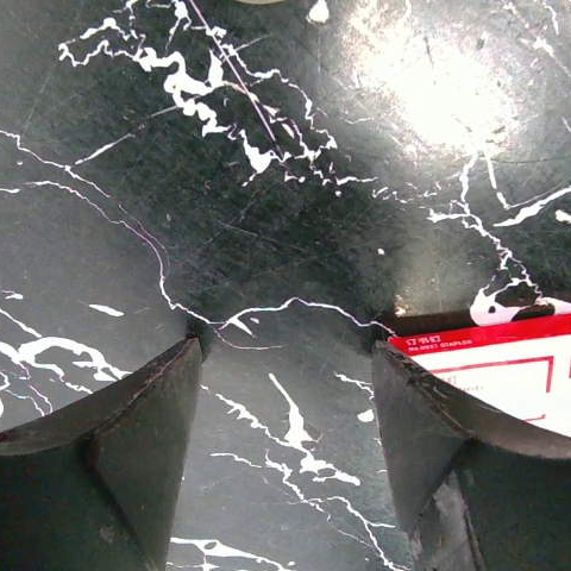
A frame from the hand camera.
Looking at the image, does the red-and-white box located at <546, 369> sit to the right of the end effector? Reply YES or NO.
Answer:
YES.
